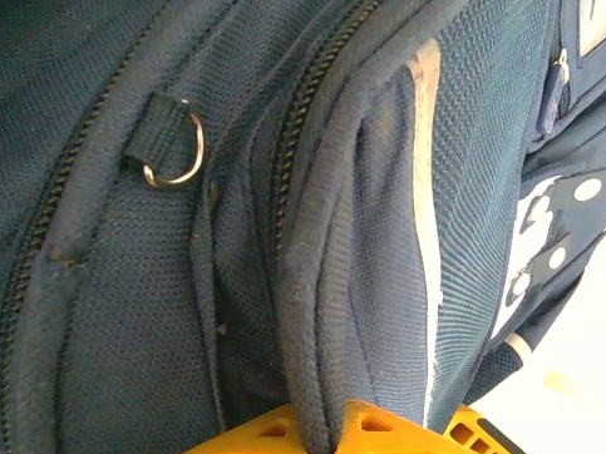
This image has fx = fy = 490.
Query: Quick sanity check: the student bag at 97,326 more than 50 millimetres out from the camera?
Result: Yes.
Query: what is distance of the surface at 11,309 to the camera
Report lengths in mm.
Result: Approx. 77 millimetres.
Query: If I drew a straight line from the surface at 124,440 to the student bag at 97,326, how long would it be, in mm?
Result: Approx. 23 millimetres.
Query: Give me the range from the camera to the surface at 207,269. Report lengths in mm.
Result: Approx. 84 millimetres.
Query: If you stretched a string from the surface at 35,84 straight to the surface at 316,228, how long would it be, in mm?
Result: Approx. 51 millimetres.
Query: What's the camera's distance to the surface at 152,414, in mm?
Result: Approx. 88 millimetres.
